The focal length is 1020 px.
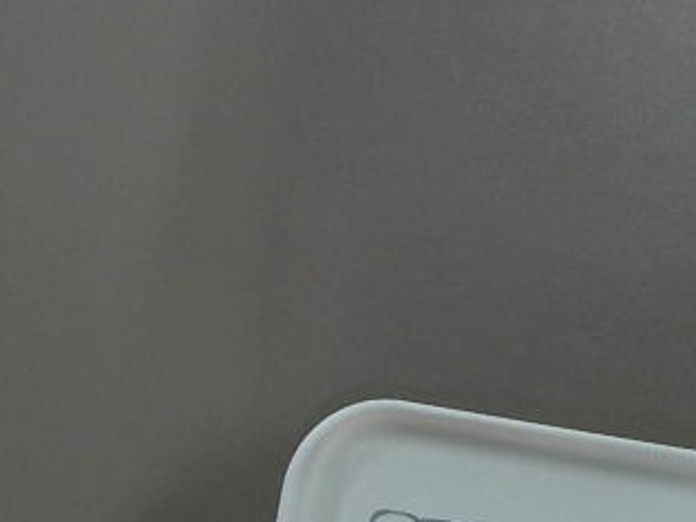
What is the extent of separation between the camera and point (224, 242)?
0.37m

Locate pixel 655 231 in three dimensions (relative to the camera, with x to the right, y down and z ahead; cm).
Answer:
(10.5, -1.0, 34.4)

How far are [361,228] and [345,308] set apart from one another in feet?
0.10

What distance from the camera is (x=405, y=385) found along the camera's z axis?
0.35m

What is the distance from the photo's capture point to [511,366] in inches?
13.56

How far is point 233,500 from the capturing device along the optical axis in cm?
35.3

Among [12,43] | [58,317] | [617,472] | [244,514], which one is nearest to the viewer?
[617,472]

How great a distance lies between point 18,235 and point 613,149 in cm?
22.0

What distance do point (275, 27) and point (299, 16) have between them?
1.0 centimetres

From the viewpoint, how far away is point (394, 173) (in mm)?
366

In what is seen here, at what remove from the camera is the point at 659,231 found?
344 mm

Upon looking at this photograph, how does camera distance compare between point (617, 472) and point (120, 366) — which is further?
point (120, 366)

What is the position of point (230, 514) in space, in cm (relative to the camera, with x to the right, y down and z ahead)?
(-4.0, 8.7, 35.2)

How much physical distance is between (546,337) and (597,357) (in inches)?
0.71

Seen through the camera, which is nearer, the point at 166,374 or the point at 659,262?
the point at 659,262

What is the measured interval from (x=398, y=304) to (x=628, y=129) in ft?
0.33

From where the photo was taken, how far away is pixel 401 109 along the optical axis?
370 millimetres

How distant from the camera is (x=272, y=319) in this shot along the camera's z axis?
36.3 centimetres

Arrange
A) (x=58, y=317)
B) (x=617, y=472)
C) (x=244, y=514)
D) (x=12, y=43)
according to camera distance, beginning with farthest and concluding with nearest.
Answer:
(x=12, y=43), (x=58, y=317), (x=244, y=514), (x=617, y=472)

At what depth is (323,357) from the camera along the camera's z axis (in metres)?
0.36

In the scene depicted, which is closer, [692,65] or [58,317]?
[692,65]

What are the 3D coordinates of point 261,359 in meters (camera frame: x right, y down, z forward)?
(-0.030, 0.035, 0.361)
